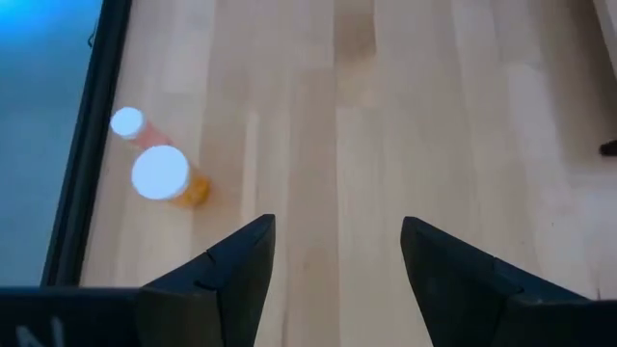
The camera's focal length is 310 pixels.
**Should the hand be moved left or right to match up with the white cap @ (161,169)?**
left

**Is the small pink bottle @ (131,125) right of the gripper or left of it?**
left

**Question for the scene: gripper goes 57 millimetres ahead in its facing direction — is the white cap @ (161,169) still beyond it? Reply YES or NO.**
YES

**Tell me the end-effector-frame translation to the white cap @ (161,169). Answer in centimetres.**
12.9 to the left; 2.3 down; 13.7 forward

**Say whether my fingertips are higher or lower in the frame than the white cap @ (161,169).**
lower

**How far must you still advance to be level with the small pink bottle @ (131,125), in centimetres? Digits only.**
16.3

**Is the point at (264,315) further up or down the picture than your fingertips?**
down

